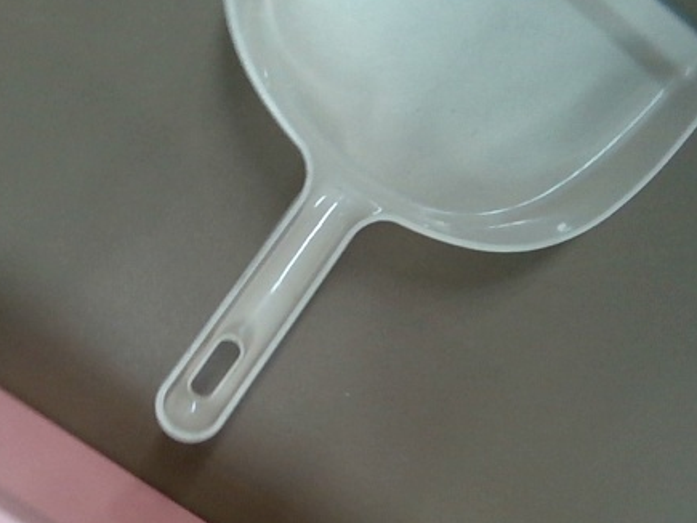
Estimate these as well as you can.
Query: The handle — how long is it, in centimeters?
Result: 12.9
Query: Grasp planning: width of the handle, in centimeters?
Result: 3.0
